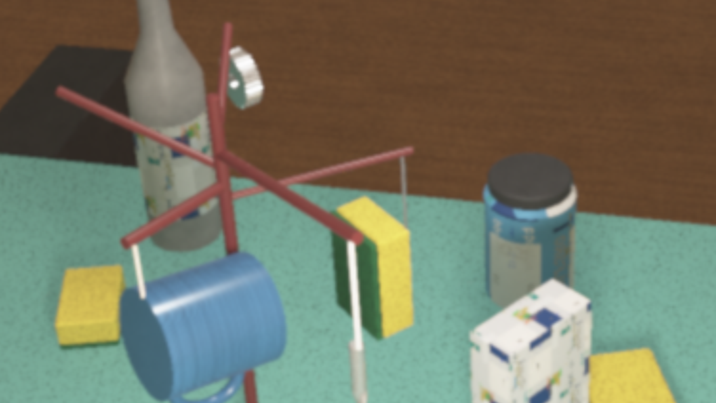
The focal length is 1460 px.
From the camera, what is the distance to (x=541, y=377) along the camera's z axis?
110.4cm

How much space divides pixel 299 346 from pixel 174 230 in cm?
20.6

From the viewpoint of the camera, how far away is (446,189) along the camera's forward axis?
9.452 ft

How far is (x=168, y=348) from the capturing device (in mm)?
1004

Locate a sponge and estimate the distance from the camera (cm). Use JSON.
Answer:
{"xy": [374, 268], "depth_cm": 111.9}

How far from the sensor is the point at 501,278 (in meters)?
1.366

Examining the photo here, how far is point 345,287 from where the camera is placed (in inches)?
46.27

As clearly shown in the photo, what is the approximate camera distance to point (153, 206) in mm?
1475

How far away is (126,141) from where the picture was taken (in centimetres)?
262.7

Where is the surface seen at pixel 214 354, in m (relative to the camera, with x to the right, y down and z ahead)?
(-0.101, 0.107, 1.024)

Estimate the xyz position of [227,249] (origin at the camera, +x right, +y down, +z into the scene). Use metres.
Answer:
(-0.097, 0.036, 1.080)

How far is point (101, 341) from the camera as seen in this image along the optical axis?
137.6 cm
